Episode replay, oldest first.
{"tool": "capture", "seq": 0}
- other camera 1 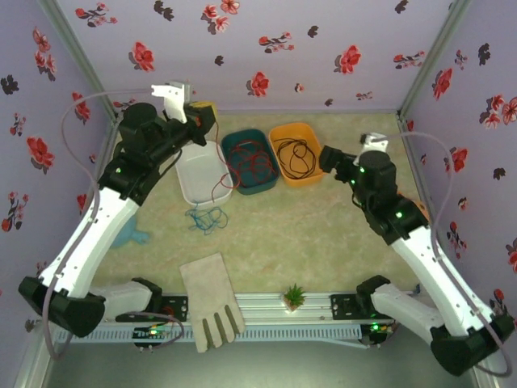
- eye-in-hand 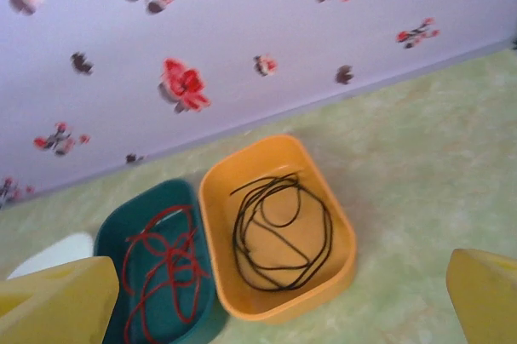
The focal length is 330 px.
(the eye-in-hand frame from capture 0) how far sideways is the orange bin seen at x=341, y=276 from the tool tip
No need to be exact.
right 6 cm
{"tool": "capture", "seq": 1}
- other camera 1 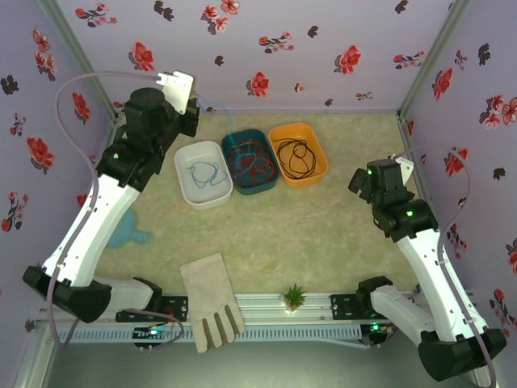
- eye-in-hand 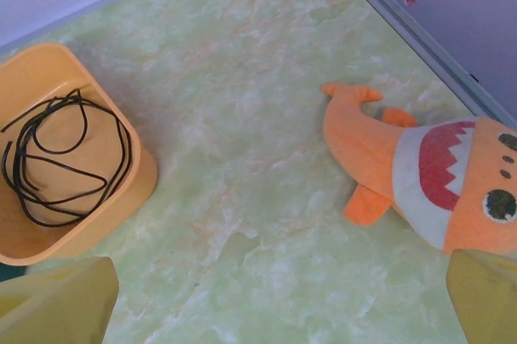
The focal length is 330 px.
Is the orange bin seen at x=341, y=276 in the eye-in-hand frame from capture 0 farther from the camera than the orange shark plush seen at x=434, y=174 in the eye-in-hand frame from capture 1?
yep
